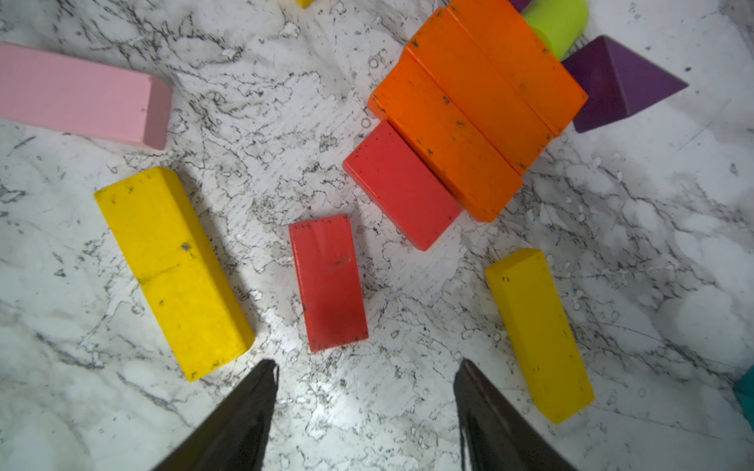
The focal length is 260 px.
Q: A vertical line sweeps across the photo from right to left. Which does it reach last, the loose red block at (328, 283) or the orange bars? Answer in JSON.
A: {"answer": "the loose red block"}
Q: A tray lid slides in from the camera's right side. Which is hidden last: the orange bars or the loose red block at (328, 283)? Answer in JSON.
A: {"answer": "the loose red block"}
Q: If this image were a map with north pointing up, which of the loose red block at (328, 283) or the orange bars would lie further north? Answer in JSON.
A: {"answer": "the orange bars"}
